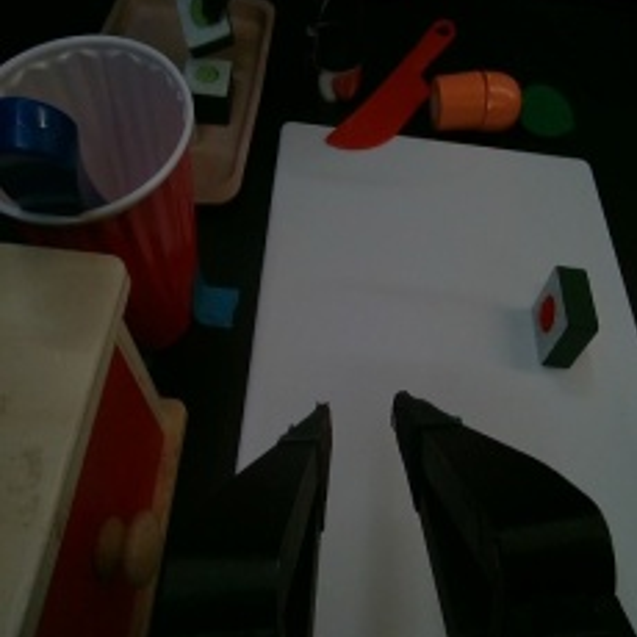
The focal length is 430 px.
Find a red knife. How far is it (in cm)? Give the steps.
Position in the image: (400, 95)
Edges: (386, 78), (415, 107)
Apparent span = √((415 − 386)² + (107 − 78)²) = 41 px
Physical span ≈ 3.4 cm
Depth = focal length × physical span / apparent span = 430 × 3.4 / 41 = 35.7 cm
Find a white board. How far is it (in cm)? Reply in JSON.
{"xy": [419, 270], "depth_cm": 28.5}
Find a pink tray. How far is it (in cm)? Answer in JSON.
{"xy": [220, 153], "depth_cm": 31.4}
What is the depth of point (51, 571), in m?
0.12
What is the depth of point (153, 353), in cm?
24.3
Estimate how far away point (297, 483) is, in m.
0.09
